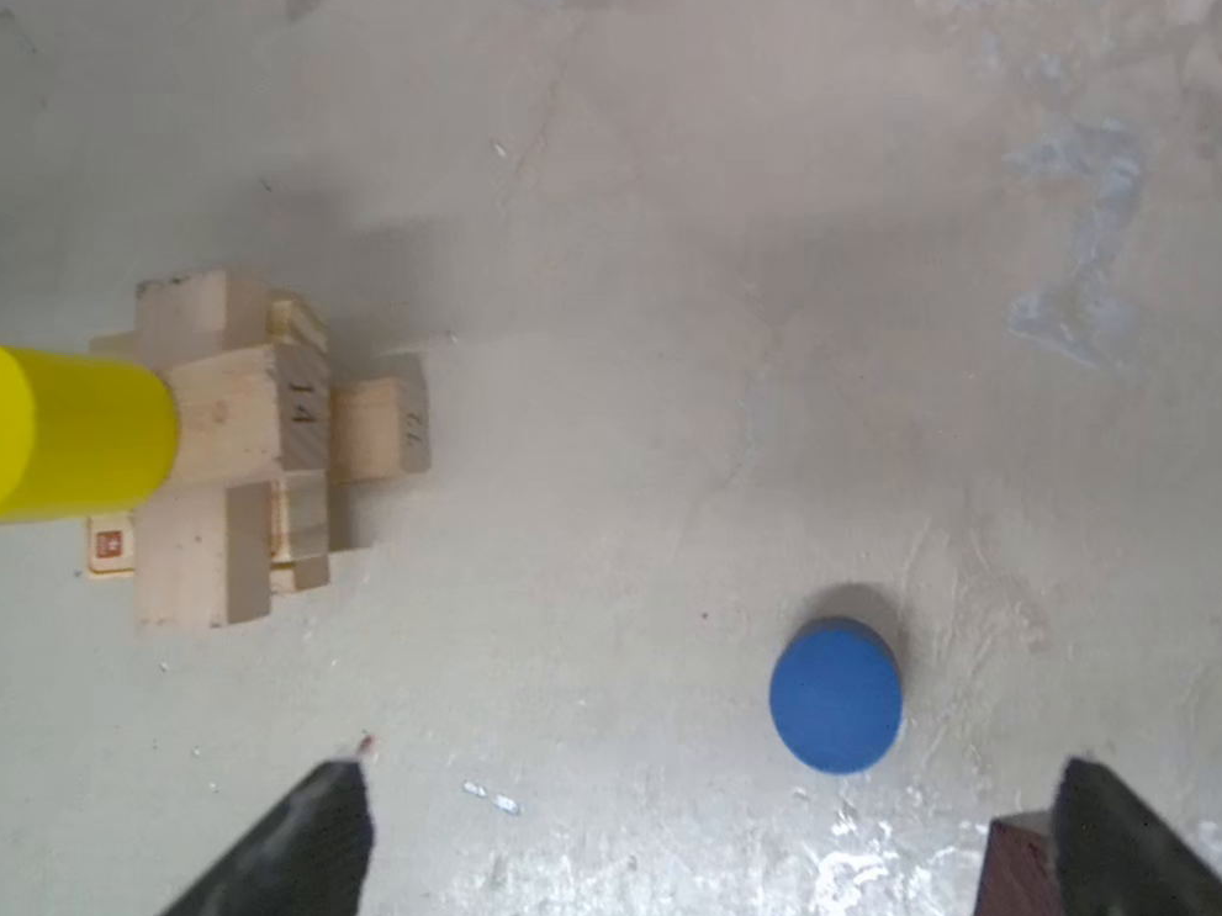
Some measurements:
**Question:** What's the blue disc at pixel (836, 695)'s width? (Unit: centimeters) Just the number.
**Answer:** 3.0

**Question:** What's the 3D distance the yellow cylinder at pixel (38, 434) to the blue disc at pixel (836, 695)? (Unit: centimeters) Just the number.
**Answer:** 16.2

